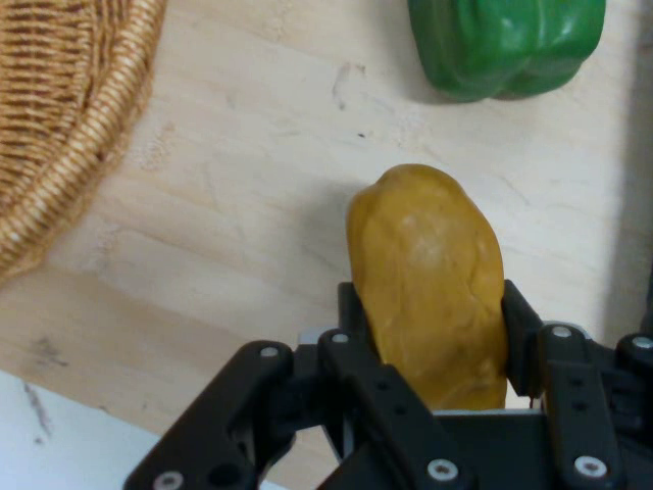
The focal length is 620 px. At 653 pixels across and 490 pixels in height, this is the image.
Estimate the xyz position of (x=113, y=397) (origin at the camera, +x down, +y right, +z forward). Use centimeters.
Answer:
(6.2, -8.6, 25.0)

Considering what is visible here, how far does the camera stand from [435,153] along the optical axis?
0.262 metres

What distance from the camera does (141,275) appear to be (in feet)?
0.838

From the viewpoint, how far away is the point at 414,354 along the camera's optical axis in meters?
0.165

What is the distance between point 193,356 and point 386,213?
0.383ft

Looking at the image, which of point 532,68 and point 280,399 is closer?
point 280,399

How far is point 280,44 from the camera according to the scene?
0.874 feet

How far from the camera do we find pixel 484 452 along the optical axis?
0.352 ft

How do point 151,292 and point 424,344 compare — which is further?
point 151,292

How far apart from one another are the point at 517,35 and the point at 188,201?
0.467ft

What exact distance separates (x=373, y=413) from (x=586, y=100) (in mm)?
208

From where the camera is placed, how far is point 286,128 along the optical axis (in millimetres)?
263

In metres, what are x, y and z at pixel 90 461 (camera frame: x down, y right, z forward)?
(0.089, -0.096, 0.253)

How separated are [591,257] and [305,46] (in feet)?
0.490

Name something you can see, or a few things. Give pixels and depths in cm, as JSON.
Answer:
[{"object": "green bell pepper", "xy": [504, 44], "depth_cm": 22.1}, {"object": "wooden cutting board", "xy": [234, 203], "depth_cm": 25.9}, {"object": "wicker basket", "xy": [62, 113], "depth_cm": 25.1}, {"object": "yellow-brown potato", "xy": [429, 282], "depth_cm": 16.9}]

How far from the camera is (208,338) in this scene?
0.827 feet

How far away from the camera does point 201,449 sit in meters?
0.105

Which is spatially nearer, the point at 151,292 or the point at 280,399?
the point at 280,399
